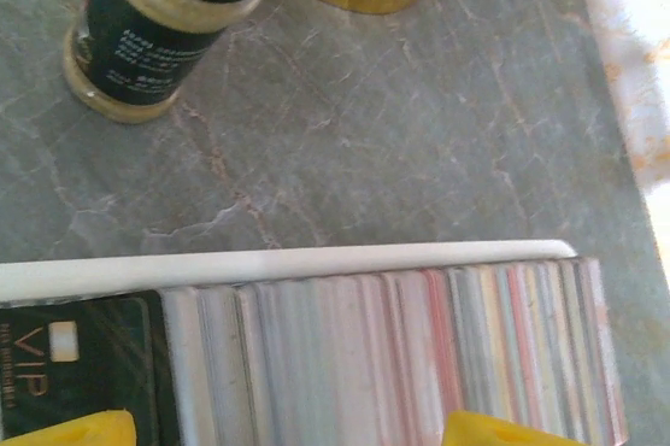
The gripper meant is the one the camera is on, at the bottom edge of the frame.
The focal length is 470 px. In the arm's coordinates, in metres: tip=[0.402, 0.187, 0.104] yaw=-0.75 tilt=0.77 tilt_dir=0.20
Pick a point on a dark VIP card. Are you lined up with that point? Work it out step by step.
Dark VIP card: pixel (74, 359)
Where the gripper would land if lowered straight down: (231, 409)
Error right in the image: about -0.036 m
Error up in the image: about 0.012 m
Image right, in the arm's axes = (cos(yaw), sin(yaw)) = (cos(-0.75), sin(-0.75)) = (0.732, -0.682)
Image up, in the arm's axes = (-sin(yaw), cos(yaw)) = (0.682, 0.732)
Move = error right * image right + error up * image up = -0.036 * (0.732, -0.682) + 0.012 * (0.682, 0.732) = (-0.018, 0.033) m
New position = tip + move = (0.402, 0.187) + (-0.018, 0.033) = (0.384, 0.220) m
Distance to move = sqrt((-0.018)^2 + 0.033^2) = 0.038 m
Lined up (within 0.02 m)? 0.038 >= 0.02, so no
